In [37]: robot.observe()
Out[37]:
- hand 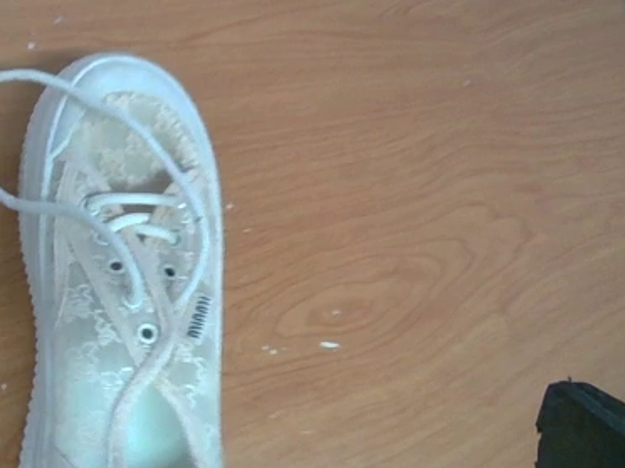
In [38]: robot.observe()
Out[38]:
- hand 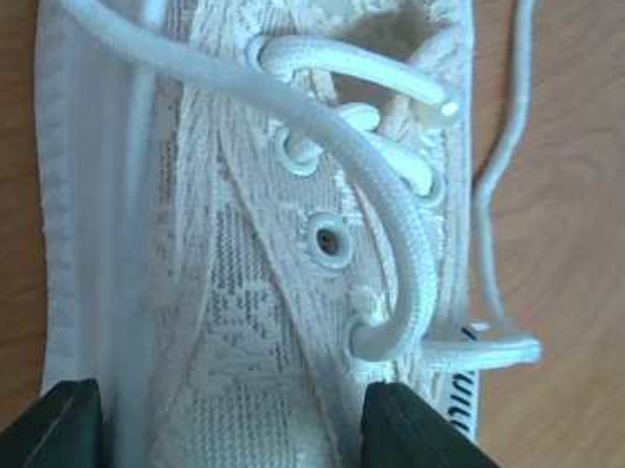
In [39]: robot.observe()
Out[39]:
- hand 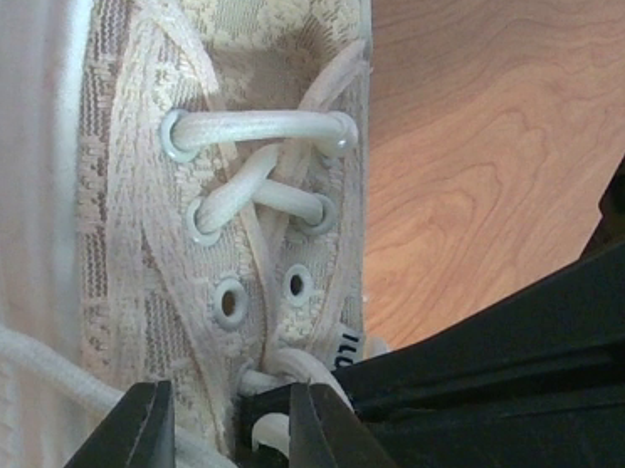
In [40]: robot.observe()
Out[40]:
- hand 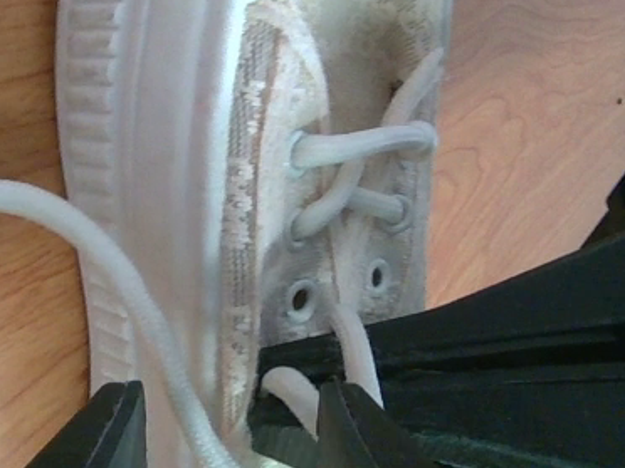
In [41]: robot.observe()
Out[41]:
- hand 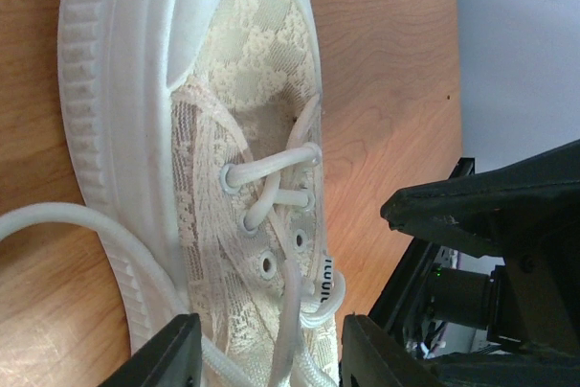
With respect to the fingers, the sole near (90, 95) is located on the left.
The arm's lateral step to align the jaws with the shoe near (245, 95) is 1.0 cm left.
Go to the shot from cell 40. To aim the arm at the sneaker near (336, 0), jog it 2.3 cm right and 4.8 cm up.
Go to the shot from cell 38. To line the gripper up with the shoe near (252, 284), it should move 0.2 cm right and 2.2 cm up.
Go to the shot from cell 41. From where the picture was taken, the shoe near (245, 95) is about 13.5 cm away.
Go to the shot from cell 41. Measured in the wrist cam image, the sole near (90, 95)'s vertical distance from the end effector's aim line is 5.5 cm up.
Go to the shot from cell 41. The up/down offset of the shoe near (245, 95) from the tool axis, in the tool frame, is 4.9 cm up.
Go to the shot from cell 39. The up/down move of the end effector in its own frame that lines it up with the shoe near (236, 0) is 4.8 cm up.
